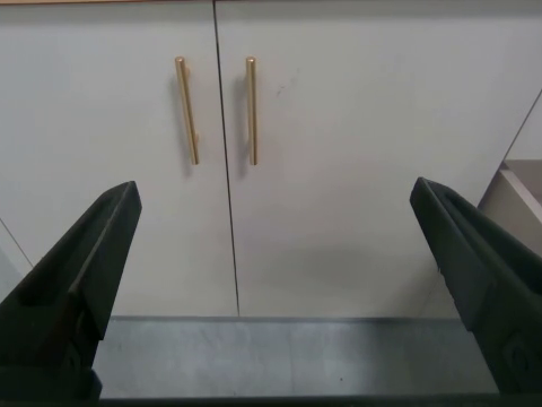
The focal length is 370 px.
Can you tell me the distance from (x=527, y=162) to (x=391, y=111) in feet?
0.792

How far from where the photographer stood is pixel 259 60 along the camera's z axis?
16.60 inches

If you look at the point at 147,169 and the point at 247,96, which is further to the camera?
the point at 147,169

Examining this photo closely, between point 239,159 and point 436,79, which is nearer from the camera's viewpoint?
point 436,79

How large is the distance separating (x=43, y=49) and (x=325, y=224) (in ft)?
1.498

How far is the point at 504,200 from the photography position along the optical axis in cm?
57.8

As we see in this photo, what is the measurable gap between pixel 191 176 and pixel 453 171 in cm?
38.1

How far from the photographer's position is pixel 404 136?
503 mm

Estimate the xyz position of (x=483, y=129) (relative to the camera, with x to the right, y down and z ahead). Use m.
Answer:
(0.280, -0.098, 0.502)

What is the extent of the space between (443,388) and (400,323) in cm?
16.2

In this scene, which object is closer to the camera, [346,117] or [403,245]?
[346,117]

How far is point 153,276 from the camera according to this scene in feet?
2.292

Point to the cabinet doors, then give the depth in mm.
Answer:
[343, 170], 538 mm

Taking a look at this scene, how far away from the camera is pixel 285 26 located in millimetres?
398

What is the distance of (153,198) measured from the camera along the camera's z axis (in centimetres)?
56.1

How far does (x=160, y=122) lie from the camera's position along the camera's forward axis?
471 millimetres

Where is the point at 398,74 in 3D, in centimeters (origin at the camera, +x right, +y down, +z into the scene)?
(14.8, -15.2, 44.2)

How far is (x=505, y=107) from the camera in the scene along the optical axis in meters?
0.483
